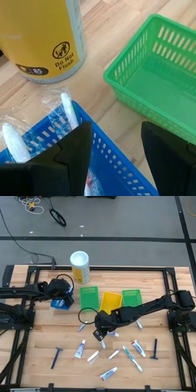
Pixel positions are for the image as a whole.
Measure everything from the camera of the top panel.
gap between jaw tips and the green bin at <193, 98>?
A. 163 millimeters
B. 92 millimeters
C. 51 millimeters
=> A. 163 millimeters
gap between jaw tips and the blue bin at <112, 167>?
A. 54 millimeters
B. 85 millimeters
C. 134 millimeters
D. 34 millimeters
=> B. 85 millimeters
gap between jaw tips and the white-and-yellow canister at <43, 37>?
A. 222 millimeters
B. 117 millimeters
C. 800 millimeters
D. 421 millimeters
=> B. 117 millimeters
